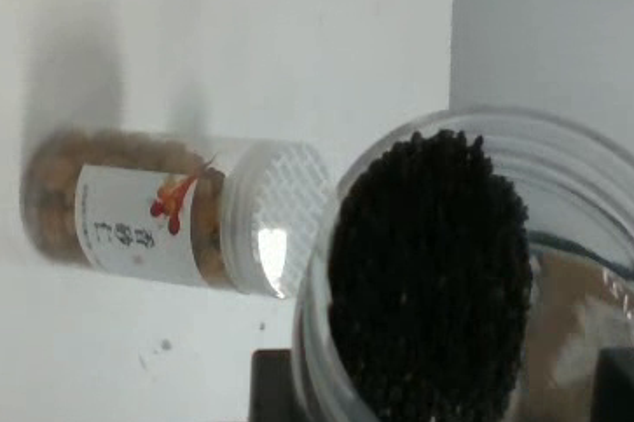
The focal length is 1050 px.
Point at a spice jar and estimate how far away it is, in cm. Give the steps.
Pixel: (170, 208)
Edge pixels: (163, 281), (183, 136)
Size in the image = √((183 - 163)² + (281 - 136)²) = 146 px
Real size ≈ 6.0 cm
Distance from the camera = focal length · real size / size in the image = 1050 · 6.0 / 146 = 43.2 cm
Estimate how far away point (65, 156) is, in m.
0.45
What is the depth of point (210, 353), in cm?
59.2
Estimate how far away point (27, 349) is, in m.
0.47
